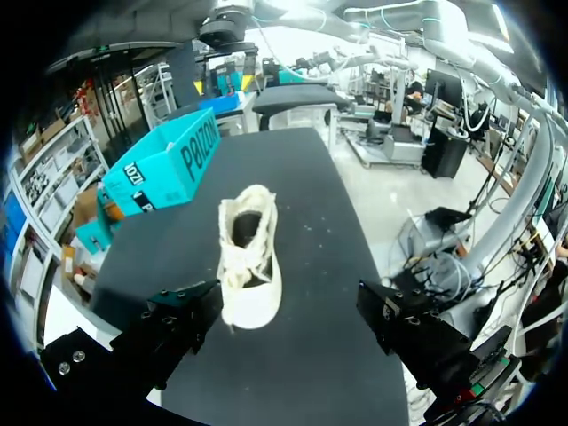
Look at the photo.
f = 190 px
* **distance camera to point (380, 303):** 7.9cm
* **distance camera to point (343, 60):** 103.2cm
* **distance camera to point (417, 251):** 83.2cm
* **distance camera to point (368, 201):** 143.5cm
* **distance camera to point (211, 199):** 44.4cm
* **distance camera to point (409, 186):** 154.7cm
